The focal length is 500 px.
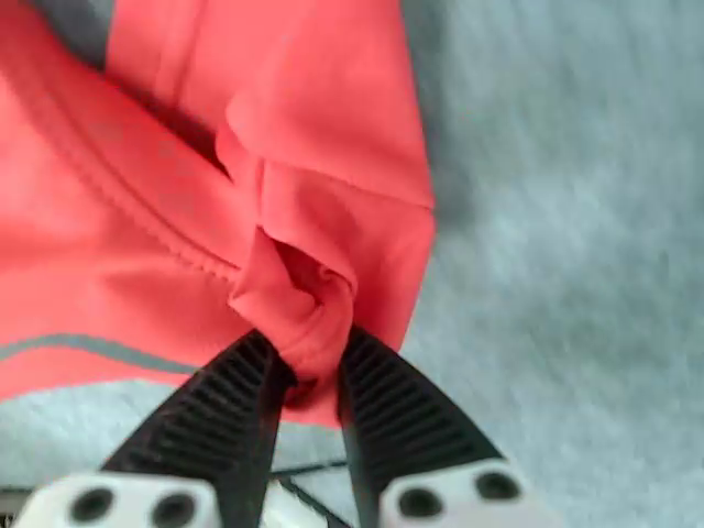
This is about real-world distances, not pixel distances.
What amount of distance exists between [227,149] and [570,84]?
8.6 centimetres

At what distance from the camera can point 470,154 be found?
0.13 m

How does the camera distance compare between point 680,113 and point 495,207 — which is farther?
point 495,207

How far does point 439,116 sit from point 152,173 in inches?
3.05

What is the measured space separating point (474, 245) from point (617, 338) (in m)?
0.06

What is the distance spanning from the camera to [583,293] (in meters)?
0.16

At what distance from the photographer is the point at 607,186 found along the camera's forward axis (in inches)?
5.32

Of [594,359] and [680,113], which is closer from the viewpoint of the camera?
[680,113]

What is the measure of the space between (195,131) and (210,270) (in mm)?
45

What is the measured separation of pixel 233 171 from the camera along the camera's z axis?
5.28 inches

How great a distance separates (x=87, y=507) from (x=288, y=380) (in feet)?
0.18

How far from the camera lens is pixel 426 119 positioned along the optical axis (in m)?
0.13

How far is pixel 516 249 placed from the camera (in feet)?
0.50

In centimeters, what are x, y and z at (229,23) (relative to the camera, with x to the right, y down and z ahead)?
(-2.6, -5.2, 11.2)

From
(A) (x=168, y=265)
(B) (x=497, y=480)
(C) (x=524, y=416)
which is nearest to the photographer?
(B) (x=497, y=480)

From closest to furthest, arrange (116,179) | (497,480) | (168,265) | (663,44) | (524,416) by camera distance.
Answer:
1. (497,480)
2. (663,44)
3. (116,179)
4. (168,265)
5. (524,416)

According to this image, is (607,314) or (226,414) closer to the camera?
(226,414)

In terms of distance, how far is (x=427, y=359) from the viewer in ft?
0.63

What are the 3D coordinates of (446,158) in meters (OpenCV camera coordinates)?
(0.027, -0.027, 0.136)

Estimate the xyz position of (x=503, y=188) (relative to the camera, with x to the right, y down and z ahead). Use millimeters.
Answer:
(44, -19, 140)

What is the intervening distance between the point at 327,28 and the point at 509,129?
53mm

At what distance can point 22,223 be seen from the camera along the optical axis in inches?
6.04

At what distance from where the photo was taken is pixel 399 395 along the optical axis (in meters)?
0.10
